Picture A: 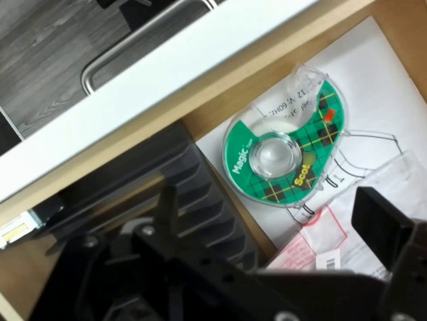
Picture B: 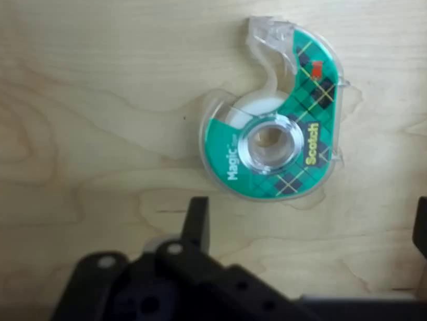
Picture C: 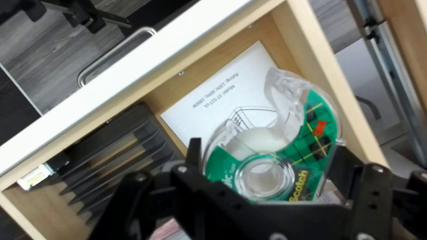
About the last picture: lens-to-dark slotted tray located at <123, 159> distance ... 308 millimeters
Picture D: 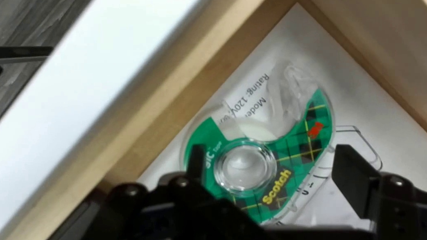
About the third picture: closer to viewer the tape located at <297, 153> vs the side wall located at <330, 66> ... the tape
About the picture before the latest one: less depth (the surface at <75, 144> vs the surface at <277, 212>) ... the surface at <277, 212>
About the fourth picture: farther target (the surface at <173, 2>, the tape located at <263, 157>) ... the tape located at <263, 157>
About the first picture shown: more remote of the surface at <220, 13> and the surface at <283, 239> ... the surface at <283, 239>
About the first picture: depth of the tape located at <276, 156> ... 221 millimeters
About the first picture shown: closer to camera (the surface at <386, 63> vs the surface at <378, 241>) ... the surface at <378, 241>
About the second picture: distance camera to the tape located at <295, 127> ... 205 millimeters
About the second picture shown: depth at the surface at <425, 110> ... 216 millimeters
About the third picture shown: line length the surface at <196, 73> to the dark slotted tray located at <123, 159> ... 142 millimeters
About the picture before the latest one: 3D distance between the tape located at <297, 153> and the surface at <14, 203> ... 278 millimeters
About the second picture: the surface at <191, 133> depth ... 223 millimeters
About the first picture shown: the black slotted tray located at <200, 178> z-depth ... 240 millimeters
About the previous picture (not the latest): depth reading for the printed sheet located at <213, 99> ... 288 millimeters
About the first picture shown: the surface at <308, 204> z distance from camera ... 254 millimeters
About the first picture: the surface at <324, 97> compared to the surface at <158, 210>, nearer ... the surface at <158, 210>
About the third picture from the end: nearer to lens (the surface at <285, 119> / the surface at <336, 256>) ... the surface at <285, 119>
